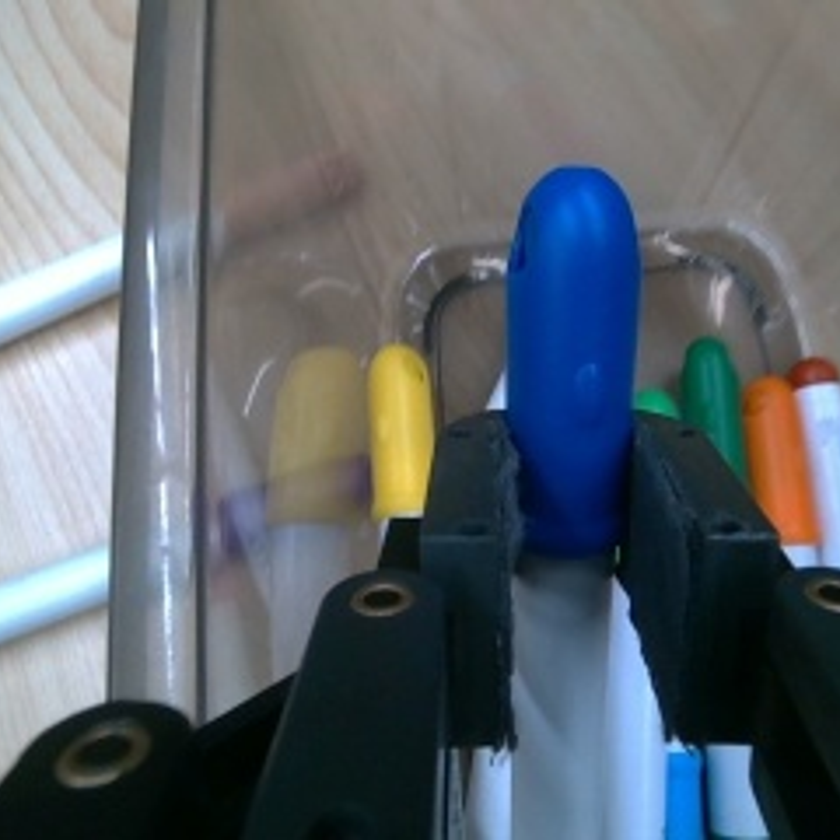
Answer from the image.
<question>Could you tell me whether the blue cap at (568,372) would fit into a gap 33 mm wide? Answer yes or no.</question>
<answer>yes</answer>
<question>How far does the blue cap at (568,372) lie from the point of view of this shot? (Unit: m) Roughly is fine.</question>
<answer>0.10 m from the camera.</answer>
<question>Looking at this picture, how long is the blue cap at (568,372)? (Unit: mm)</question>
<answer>Probably 50 mm.</answer>
